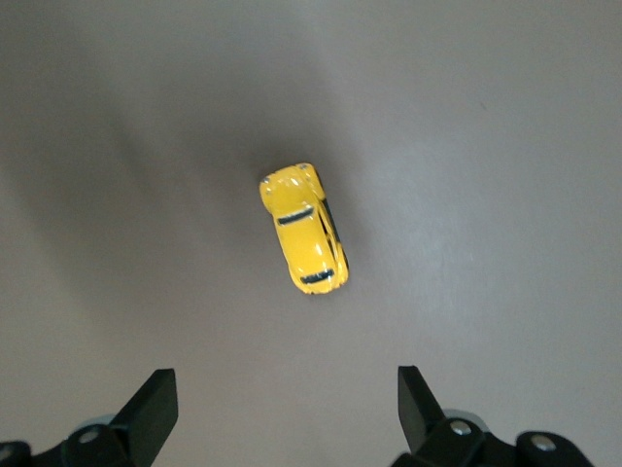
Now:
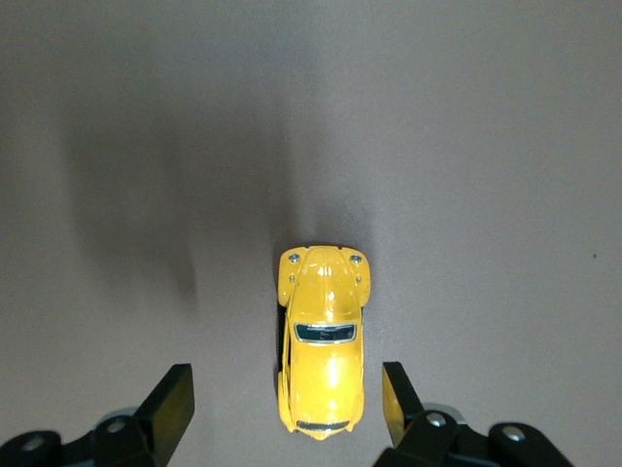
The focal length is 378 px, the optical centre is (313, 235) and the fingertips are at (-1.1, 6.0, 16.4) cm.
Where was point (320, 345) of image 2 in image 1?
[294, 224]
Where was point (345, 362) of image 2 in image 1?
[313, 230]
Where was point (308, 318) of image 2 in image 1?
[283, 212]
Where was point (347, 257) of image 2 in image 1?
[298, 168]
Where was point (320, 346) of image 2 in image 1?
[294, 225]
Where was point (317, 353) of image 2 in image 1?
[294, 230]
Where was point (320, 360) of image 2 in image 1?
[297, 233]
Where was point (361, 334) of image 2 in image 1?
[321, 211]
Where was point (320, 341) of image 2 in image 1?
[294, 222]
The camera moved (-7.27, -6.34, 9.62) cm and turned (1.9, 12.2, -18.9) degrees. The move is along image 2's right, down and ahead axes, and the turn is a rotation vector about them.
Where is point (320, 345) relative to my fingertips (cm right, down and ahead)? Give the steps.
Match in image 1: (294, 224)
Lens distortion: small
With the camera's turn undone = (294, 224) rotated by (-1.9, -12.2, 18.9) degrees = (215, 217)
Disparity in y = 217 − 345 = -128 px
Pixels from centre = 217 − 235 = -18 px
Depth = (focal length × move down − pixels from centre × move ahead) ÷ disparity = (378 × (-6.34) − (-18) × 9.62) ÷ (-128) = (-2396.52 − (-173.16)) ÷ (-128) = -2223.36 ÷ (-128) = 17.4 cm
Right of the camera = (x − centre x) × depth ÷ focal length = (320 − 313) × 17.4 ÷ 378 = 0.3 cm
Down from the camera = (y − centre y) × depth ÷ focal length = (345 − 235) × 17.4 ÷ 378 = 5.1 cm
Offset = (right, down, depth) − fingertips = (0.3, 5.1, 17.4) − (-1.1, 6.0, 16.4) = (1.4, -0.9, 1.0) cm
Would closing now pinch that exact spot? maybe
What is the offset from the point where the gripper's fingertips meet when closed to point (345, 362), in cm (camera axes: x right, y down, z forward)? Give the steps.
Match in image 1: (313, 230)
Lens distortion: small
With the camera's turn undone = (313, 230) rotated by (-1.9, -12.2, 18.9) degrees = (232, 229)
Disparity in y = 229 − 362 = -133 px
Pixels from centre = 229 − 235 = -6 px
Depth = (focal length × move down − pixels from centre × move ahead) ÷ disparity = (378 × (-6.34) − (-6) × 9.62) ÷ (-133) = (-2396.52 − (-57.72)) ÷ (-133) = -2338.8 ÷ (-133) = 17.6 cm
Right of the camera = (x − centre x) × depth ÷ focal length = (345 − 313) × 17.6 ÷ 378 = 1.5 cm
Down from the camera = (y − centre y) × depth ÷ focal length = (362 − 235) × 17.6 ÷ 378 = 5.9 cm
Offset = (right, down, depth) − fingertips = (1.5, 5.9, 17.6) − (-1.1, 6.0, 16.4) = (2.6, -0.1, 1.2) cm
Would closing now pinch that exact spot? maybe
